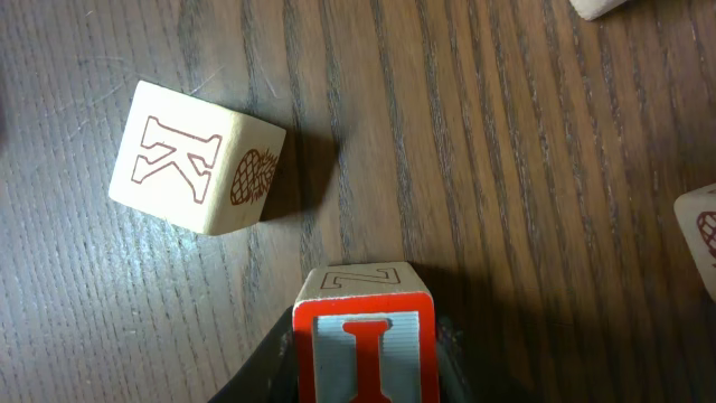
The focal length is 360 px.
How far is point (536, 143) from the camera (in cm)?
9.9
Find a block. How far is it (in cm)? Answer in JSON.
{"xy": [197, 158], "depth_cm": 8.1}
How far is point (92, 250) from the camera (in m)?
0.124
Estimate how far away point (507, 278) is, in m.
0.102
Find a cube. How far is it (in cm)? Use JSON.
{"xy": [695, 206], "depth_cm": 8.8}
